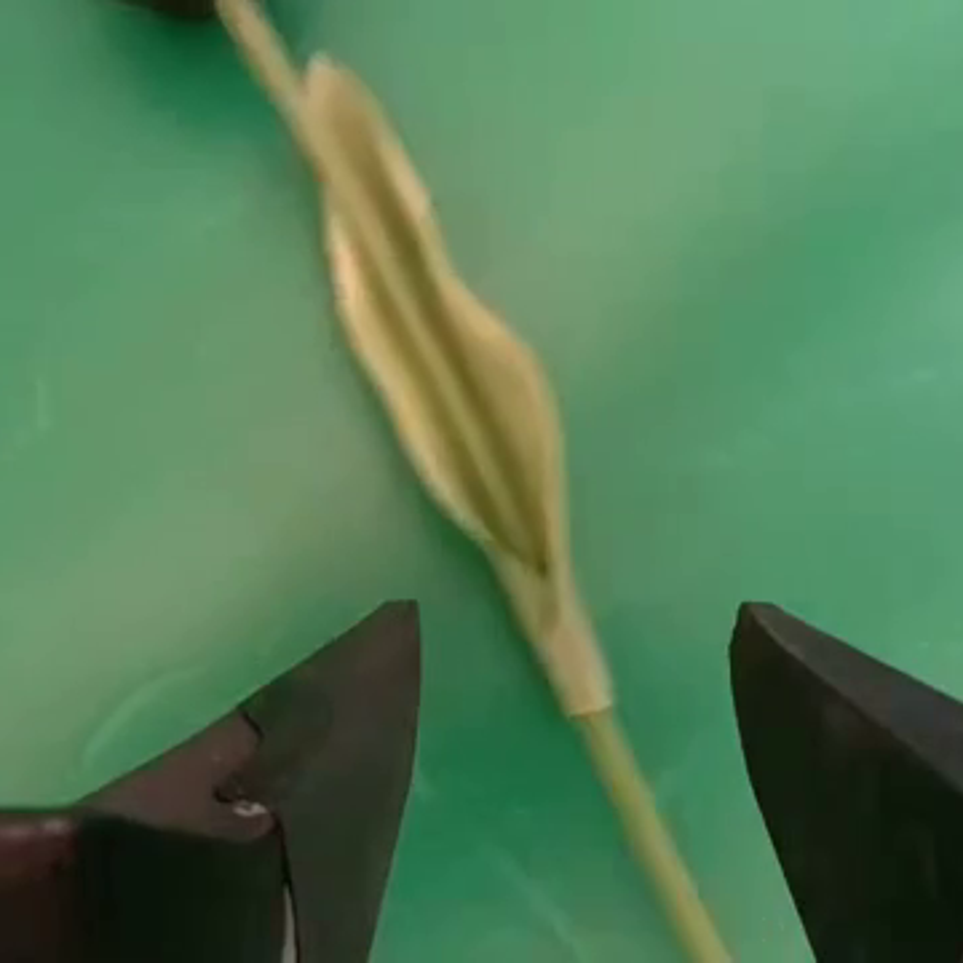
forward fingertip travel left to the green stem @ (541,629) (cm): 2.8
